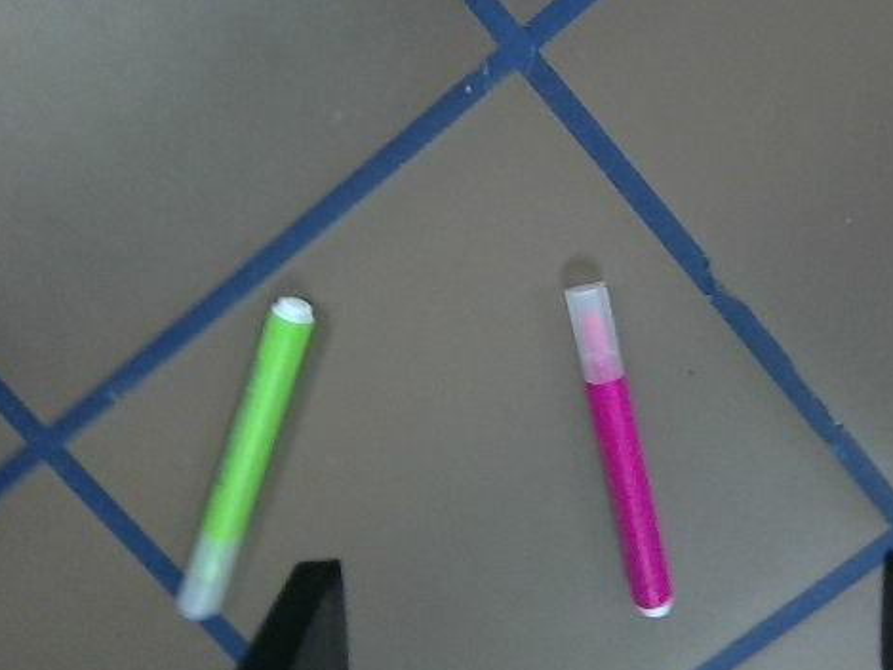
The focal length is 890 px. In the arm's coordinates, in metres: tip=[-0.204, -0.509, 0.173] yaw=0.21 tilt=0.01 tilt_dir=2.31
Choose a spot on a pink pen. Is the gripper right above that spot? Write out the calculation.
Pink pen: pixel (591, 318)
Going straight down, the gripper lands at: (578, 367)
Gap right in the image ≈ 0.004 m
Gap up in the image ≈ 0.019 m
Image right, in the arm's axes = (cos(yaw), sin(yaw)) = (cos(0.21), sin(0.21)) = (0.978, 0.208)
Image up, in the arm's axes = (-sin(yaw), cos(yaw)) = (-0.208, 0.978)
Move = gap right × image right + gap up × image up = 0.004 × (0.978, 0.208) + 0.019 × (-0.208, 0.978) = (0.000, 0.019) m
Goal = tip + move = (-0.204, -0.509) + (0.000, 0.019) = (-0.204, -0.490) m
Distance to move = √(0.000² + 0.019²) = 0.019 m
Lined up (within 0.02 m)? 0.019 < 0.02, so yes
